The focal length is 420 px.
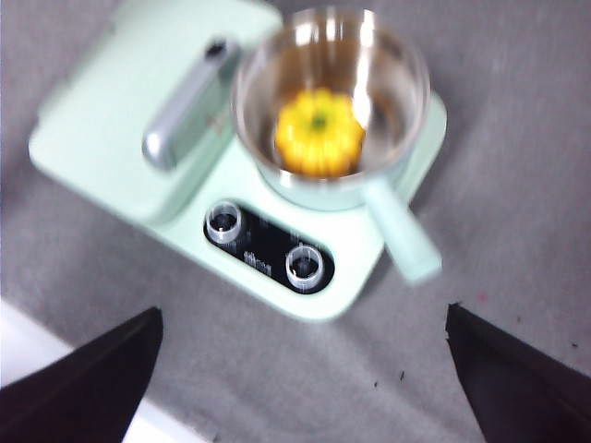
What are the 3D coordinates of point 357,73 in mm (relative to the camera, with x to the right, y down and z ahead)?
(45, -121, 343)

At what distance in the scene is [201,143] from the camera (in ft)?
1.269

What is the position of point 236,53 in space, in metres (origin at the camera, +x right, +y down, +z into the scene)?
(-0.059, -0.148, 0.370)

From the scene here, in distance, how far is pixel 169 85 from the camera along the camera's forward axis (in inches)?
15.71

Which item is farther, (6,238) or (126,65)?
(6,238)

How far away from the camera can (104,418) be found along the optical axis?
9.4 cm

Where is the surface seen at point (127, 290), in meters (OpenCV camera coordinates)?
(-0.186, 0.075, 0.446)

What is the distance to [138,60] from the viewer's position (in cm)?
41.1

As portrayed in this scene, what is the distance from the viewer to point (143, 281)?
44.7 cm

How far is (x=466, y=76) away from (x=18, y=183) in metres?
0.534

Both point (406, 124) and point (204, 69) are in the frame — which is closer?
point (406, 124)

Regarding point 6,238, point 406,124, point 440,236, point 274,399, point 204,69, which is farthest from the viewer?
point 6,238

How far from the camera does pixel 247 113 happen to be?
32.2 centimetres

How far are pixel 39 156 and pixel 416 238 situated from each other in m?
0.355

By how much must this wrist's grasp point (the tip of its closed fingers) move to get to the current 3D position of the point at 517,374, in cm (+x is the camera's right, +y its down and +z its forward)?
(4.3, 0.2, -3.7)

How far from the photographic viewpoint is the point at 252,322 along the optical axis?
0.424 meters

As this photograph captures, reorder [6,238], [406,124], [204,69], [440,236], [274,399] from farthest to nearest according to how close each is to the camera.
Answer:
[6,238] > [440,236] > [274,399] > [204,69] > [406,124]

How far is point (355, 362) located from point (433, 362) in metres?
0.073

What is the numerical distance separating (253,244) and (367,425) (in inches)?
7.85

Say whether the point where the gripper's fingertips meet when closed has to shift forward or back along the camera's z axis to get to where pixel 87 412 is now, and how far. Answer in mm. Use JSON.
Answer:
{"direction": "back", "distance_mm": 35}

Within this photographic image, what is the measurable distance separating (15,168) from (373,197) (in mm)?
437

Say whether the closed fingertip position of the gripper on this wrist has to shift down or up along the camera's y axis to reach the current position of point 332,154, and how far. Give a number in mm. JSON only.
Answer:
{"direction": "up", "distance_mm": 84}

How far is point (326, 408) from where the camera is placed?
395mm

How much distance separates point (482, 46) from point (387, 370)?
14.81 inches

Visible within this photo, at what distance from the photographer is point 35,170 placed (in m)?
0.496

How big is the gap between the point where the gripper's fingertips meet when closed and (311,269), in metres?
0.237
